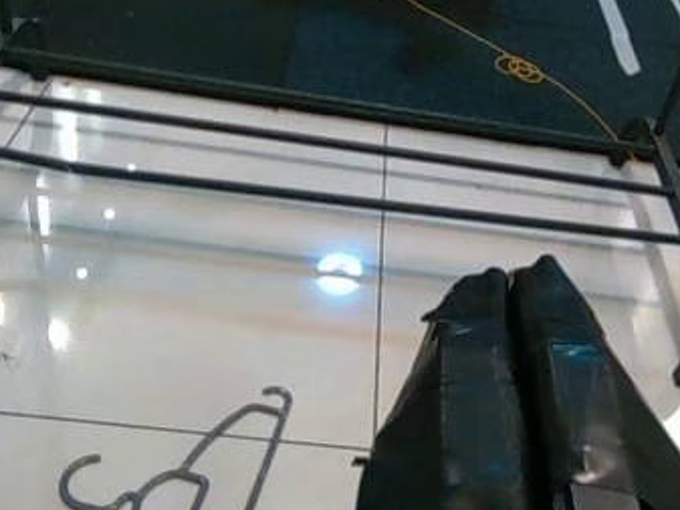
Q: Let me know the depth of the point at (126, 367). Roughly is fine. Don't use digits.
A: ninety-four centimetres
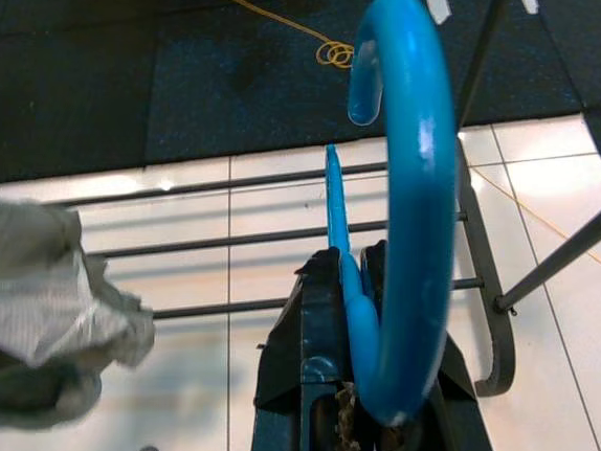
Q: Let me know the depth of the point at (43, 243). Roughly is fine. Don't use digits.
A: twenty-eight centimetres
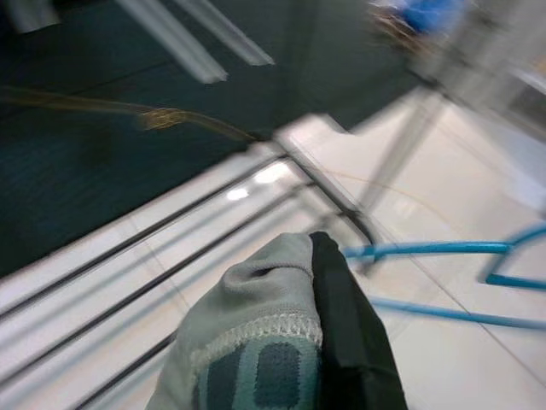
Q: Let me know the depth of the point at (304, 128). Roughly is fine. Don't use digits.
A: one hundred eleven centimetres
